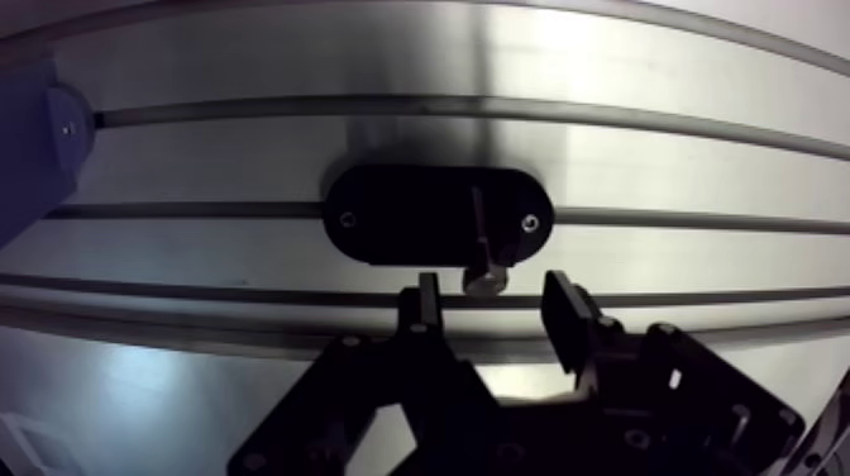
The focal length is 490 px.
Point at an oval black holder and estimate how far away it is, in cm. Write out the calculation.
Location: (391, 218)
Edge pixels: (322, 217), (551, 225)
Span in pixels = √((551 - 322)² + (225 - 217)²) = 229 px
True span ≈ 10.4 cm
Distance from the camera = focal length × true span / span in pixels = 490 × 10.4 / 229 = 22.3 cm
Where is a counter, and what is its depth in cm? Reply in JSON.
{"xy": [657, 152], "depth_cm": 20.6}
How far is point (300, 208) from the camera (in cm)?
22.8
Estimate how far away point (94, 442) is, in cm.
30.7
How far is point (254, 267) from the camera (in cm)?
24.0
